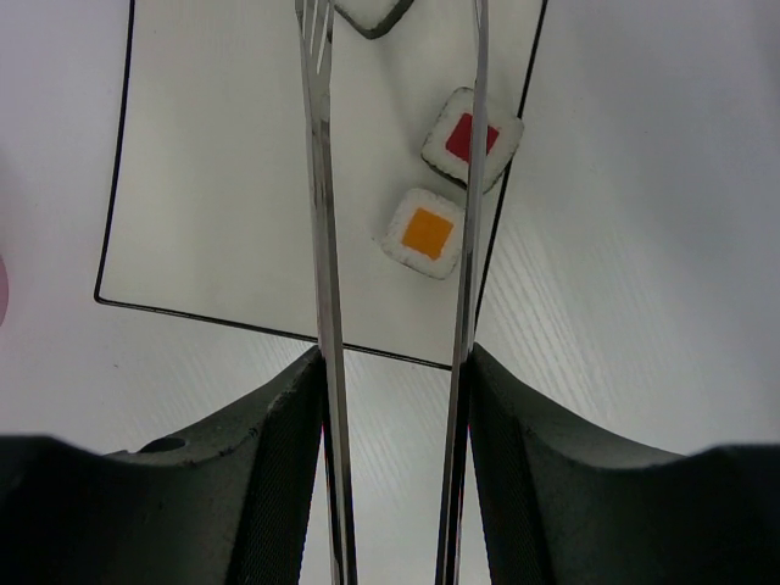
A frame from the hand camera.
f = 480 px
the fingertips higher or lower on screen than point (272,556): higher
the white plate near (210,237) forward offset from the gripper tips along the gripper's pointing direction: 122 mm
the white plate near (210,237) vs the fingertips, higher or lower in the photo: higher
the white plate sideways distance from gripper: left 107 mm
